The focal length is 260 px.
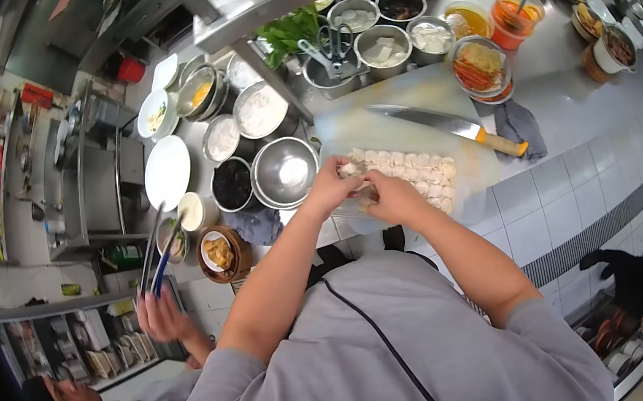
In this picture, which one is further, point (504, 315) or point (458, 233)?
point (458, 233)

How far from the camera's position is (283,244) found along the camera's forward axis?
1.391 ft

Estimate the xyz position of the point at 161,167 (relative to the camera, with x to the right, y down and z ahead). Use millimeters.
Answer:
(-557, -97, 768)

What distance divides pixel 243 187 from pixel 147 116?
0.638 metres

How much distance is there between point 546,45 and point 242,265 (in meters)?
1.137

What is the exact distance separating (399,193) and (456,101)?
0.308m

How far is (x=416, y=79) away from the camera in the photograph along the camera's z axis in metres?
0.578

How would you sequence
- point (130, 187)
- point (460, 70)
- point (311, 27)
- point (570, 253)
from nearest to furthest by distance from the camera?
1. point (460, 70)
2. point (311, 27)
3. point (570, 253)
4. point (130, 187)

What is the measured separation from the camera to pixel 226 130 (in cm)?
71.2

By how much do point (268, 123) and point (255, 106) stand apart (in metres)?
0.063

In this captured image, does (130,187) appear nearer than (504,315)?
No

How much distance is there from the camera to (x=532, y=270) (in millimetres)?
1196

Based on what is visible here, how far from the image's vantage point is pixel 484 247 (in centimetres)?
36.2

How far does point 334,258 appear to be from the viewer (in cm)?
146.1

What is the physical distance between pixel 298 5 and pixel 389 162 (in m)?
0.395

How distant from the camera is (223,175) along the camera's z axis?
0.642 m

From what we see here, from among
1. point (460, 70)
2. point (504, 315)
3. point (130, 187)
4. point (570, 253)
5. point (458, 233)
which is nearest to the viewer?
point (504, 315)

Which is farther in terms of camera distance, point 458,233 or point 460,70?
point 460,70

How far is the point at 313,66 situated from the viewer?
2.014ft

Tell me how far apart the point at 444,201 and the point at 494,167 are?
0.158 meters

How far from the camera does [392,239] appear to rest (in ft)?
4.481

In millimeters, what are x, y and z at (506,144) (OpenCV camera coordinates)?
(430, -125, 486)

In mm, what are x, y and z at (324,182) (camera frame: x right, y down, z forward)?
(6, -33, 477)
